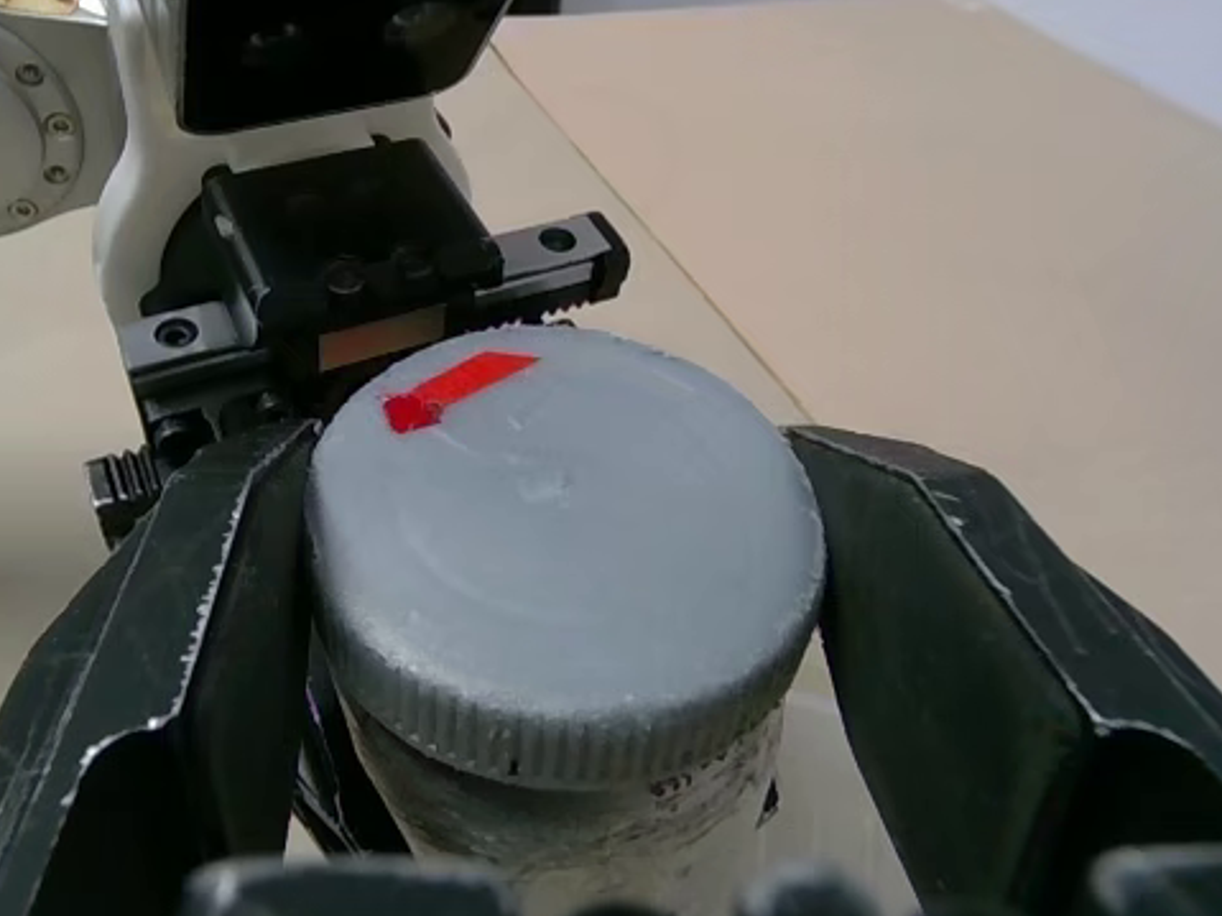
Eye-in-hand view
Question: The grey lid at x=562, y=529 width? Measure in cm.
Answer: 4.4

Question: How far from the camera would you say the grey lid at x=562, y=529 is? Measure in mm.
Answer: 88

